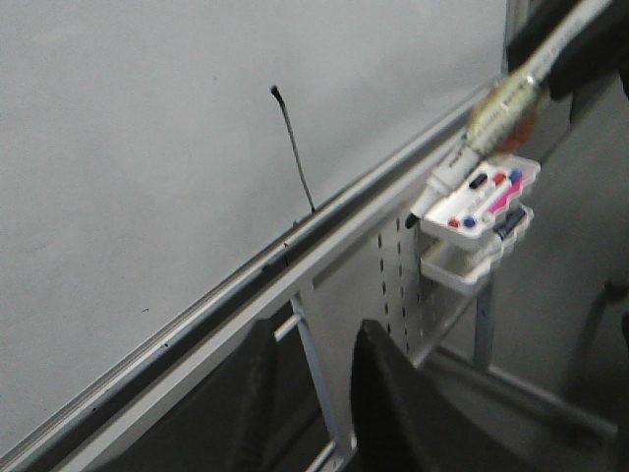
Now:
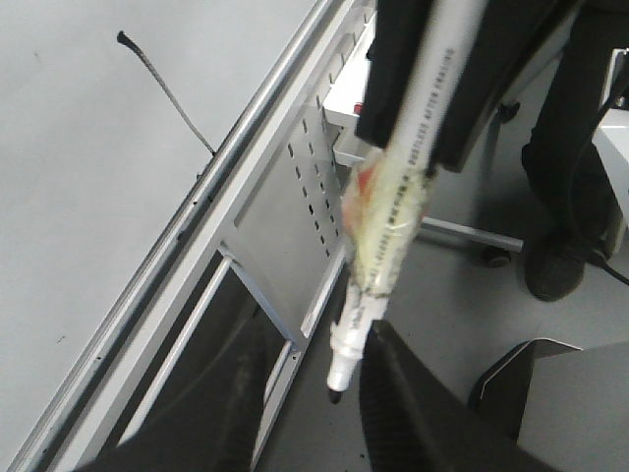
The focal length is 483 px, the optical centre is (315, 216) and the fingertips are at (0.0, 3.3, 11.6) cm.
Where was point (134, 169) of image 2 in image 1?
[248, 190]
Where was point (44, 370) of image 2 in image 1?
[124, 330]
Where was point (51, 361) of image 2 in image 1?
[132, 325]
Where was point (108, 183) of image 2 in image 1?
[227, 191]
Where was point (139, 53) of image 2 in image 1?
[282, 106]
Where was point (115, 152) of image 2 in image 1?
[240, 169]
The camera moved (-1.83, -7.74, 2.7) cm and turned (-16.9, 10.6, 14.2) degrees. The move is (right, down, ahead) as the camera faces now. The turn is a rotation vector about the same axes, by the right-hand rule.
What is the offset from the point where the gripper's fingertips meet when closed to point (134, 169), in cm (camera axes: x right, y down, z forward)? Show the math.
Same point in image 1: (248, 190)
Lens distortion: small
With the camera's turn undone = (248, 190) rotated by (16.9, -10.6, -14.2) degrees = (123, 68)
Parallax in y = 68 - 169 = -101 px
Pixels from centre = 68 - 216 = -148 px
Depth = (focal length * move down - pixels from centre * move ahead) / parallax = (483 * (-7.74) - (-148) * 2.7) / (-101) = (-3738.42 - (-399.6)) / (-101) = -3338.82 / (-101) = 33.1 cm
Right of the camera = (x - centre x) * depth / focal length = (134 - 315) * 33.1 / 483 = -12.4 cm
Down from the camera = (y - centre y) * depth / focal length = (169 - 216) * 33.1 / 483 = -3.2 cm
Offset = (right, down, depth) - fingertips = (-12.4, -3.2, 33.1) - (0.0, 3.3, 11.6) = (-12.4, -6.5, 21.5) cm
Between the fingers? no
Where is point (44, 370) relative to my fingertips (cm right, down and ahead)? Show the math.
Same point in image 1: (124, 330)
Lens distortion: small
With the camera's turn undone = (124, 330) rotated by (16.9, -10.6, -14.2) degrees = (41, 247)
Parallax in y = 247 - 370 = -123 px
Pixels from centre = 247 - 216 = 31 px
Depth = (focal length * move down - pixels from centre * move ahead) / parallax = (483 * (-7.74) - 31 * 2.7) / (-123) = (-3738.42 - 83.7) / (-123) = -3822.12 / (-123) = 31.1 cm
Right of the camera ~ -17.2 cm
Down from the camera ~ 9.8 cm
Offset = (right, down, depth) - fingertips = (-17.2, 9.8, 31.1) - (0.0, 3.3, 11.6) = (-17.2, 6.5, 19.5) cm
Between the fingers? no
